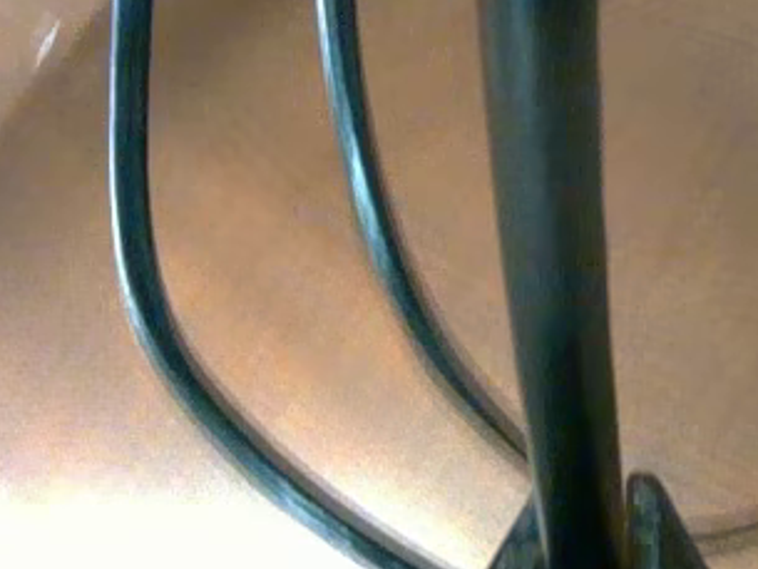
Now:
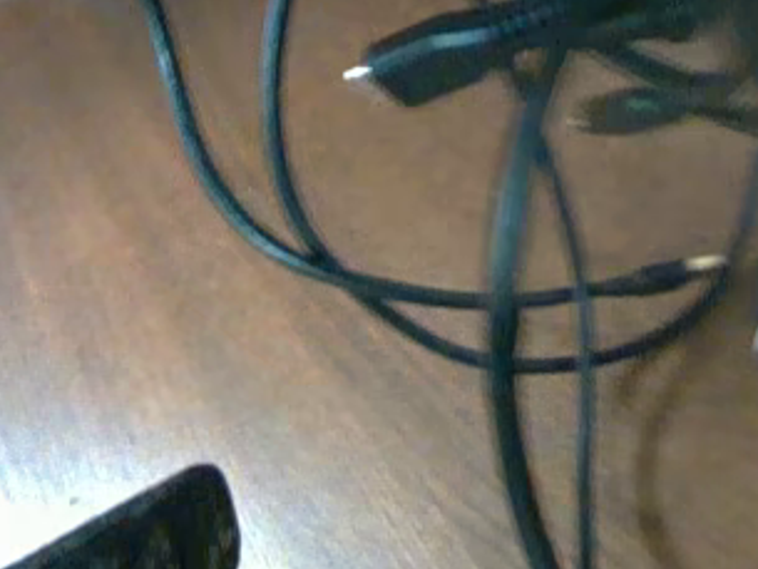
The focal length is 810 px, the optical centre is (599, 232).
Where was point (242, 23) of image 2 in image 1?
[258, 46]
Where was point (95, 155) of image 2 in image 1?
[160, 208]
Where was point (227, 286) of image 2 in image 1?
[323, 295]
